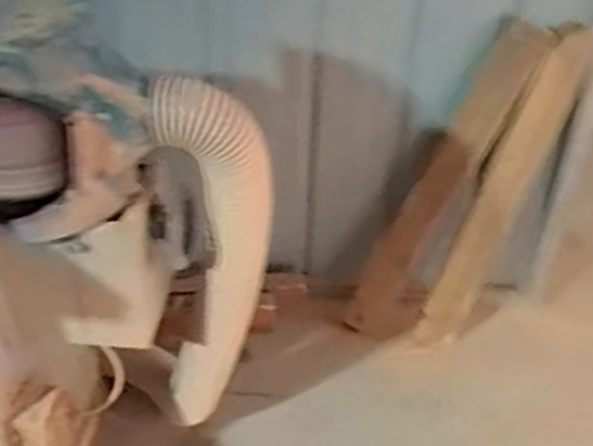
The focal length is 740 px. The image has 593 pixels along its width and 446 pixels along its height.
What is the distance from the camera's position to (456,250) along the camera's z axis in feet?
6.276

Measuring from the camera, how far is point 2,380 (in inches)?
51.16

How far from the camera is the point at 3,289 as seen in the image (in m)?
1.227

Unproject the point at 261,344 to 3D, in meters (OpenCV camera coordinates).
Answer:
(-0.094, 0.331, 2.016)

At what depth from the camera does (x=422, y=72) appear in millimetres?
1876

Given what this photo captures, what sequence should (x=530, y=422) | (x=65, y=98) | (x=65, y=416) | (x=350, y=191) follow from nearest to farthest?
(x=65, y=98) → (x=65, y=416) → (x=530, y=422) → (x=350, y=191)

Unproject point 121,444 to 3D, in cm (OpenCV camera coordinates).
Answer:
(-38.3, 48.5, 162.9)

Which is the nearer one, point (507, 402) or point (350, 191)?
point (507, 402)

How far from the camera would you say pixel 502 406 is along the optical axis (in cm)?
180.2

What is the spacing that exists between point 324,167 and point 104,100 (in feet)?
3.396

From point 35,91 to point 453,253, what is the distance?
1186 millimetres

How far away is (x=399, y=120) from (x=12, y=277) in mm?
1120

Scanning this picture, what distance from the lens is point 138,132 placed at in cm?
115.8

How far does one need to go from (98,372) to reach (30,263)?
0.636 m

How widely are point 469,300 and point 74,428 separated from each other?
1.052 meters

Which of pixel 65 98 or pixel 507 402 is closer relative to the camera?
pixel 65 98

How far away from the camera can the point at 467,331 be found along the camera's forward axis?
2.000m

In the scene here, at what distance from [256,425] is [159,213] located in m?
0.758

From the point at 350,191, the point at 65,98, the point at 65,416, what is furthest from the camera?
the point at 350,191

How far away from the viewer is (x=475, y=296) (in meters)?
1.951

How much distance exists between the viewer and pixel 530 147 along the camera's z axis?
175.2 centimetres

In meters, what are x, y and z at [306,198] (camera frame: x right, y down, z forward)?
(0.029, -0.072, 2.126)
